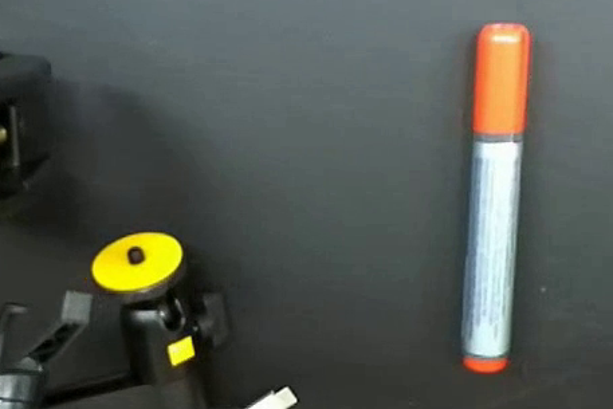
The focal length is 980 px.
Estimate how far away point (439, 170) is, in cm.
37.4
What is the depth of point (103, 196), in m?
0.40
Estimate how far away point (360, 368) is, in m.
0.41
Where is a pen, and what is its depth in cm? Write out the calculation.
Location: (492, 201)
Opposite edges: (482, 373), (504, 23)
Size in pixels = √((504 − 482)² + (373 − 23)²) = 351 px
Physical size ≈ 13.1 cm
Distance = focal length × physical size / size in pixels = 980 × 13.1 / 351 = 36.6 cm
